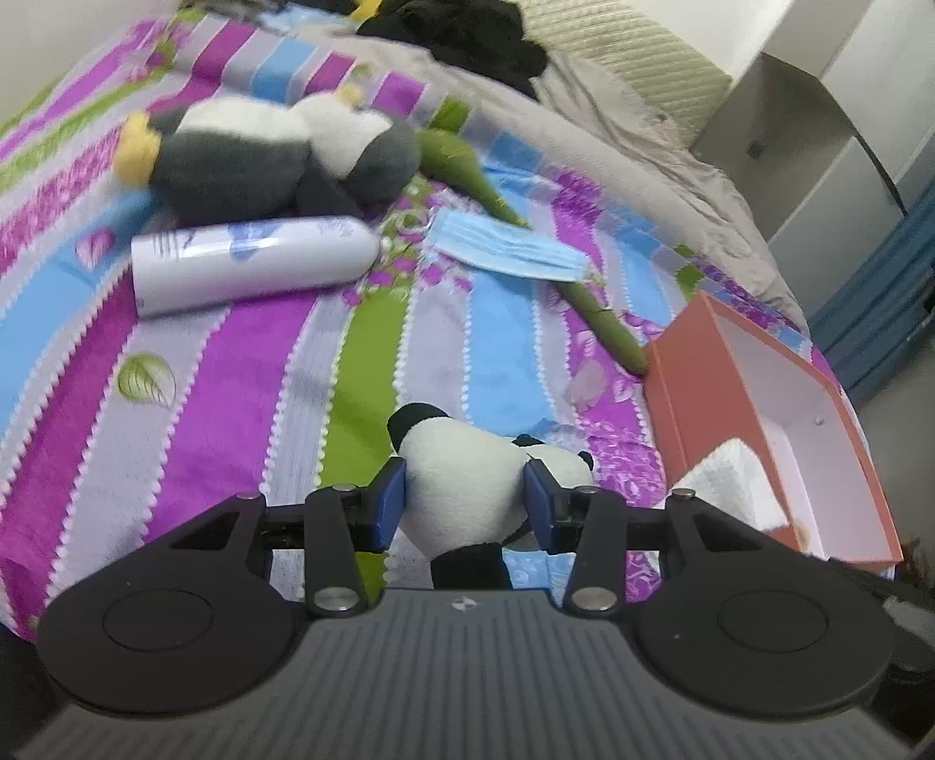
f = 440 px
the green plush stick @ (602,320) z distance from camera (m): 0.484
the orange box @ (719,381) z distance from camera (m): 0.361
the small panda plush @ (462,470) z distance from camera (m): 0.138
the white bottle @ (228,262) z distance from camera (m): 0.286
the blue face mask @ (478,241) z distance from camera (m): 0.479
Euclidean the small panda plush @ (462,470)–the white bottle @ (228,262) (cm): 25.7
